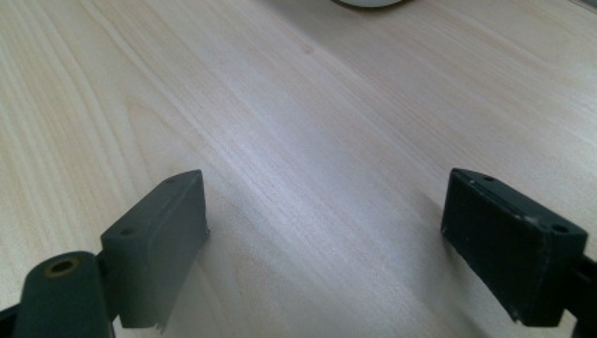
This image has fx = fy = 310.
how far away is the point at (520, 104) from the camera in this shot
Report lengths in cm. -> I'd estimate 12 cm.
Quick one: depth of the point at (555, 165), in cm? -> 11 cm or so.
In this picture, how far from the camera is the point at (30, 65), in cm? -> Its depth is about 14 cm.
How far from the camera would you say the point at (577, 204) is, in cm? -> Around 10 cm.
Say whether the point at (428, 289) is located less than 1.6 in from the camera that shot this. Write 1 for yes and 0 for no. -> 0
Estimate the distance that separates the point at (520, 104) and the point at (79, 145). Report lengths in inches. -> I'd say 7 in.
